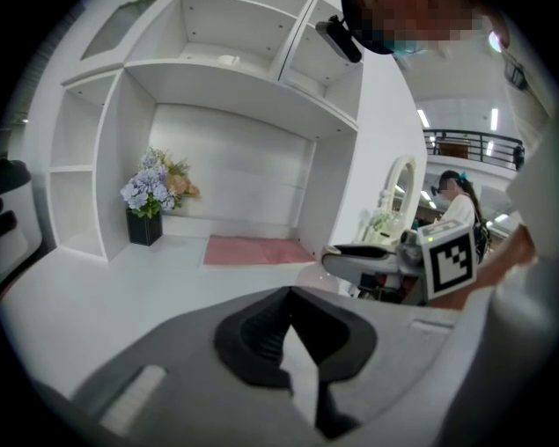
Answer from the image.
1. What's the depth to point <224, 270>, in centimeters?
34.5 cm
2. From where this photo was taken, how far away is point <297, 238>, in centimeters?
63.0 cm
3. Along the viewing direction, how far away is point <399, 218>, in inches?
38.6 in
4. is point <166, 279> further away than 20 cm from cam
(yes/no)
Yes
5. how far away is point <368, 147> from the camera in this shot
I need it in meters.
0.661 m
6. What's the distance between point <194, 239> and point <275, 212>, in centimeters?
35.1 cm
